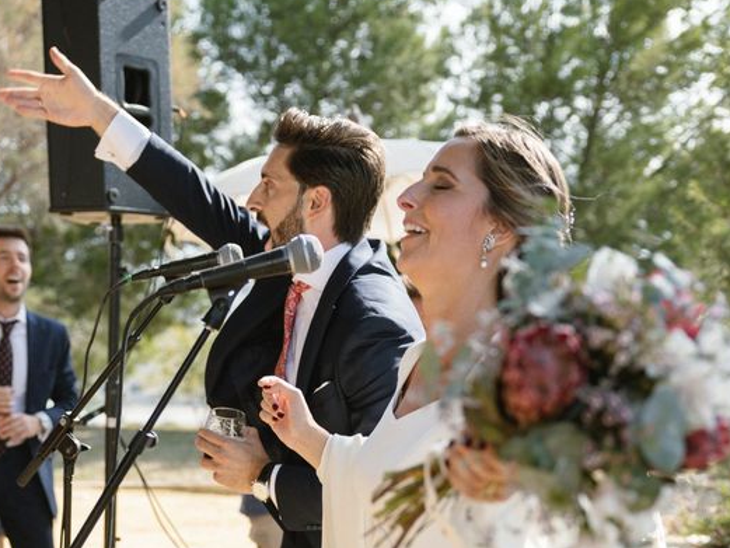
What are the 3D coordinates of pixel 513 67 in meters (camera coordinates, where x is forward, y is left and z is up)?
(19.91, -2.51, 3.48)

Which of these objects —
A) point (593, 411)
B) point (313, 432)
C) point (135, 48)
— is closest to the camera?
point (593, 411)

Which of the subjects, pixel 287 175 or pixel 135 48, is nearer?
pixel 287 175

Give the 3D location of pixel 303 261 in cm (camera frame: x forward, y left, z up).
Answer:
(263, 14, 3)

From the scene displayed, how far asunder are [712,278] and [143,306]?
17.1 feet

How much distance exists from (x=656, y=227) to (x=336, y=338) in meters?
15.9

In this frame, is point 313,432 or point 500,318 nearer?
point 500,318

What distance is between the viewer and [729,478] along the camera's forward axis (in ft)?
37.1

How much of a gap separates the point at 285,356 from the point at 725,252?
4.57m

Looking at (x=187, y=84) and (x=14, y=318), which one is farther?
(x=187, y=84)

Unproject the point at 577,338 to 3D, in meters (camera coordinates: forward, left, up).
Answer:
(1.49, -0.27, -0.08)

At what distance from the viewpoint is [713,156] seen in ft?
25.2

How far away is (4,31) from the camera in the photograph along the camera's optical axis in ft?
45.4

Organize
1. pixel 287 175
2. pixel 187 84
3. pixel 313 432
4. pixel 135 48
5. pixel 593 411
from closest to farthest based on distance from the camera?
pixel 593 411
pixel 313 432
pixel 287 175
pixel 135 48
pixel 187 84

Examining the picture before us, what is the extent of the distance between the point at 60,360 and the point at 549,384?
15.5 ft

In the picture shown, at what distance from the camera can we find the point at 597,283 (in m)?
1.56

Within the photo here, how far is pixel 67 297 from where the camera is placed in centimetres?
1960

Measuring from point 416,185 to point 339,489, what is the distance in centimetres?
72

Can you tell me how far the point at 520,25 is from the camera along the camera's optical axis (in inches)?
784

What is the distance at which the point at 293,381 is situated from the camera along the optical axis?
10.7ft

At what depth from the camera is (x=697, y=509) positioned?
391 inches

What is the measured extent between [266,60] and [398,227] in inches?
534

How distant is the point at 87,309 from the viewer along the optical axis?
768 inches
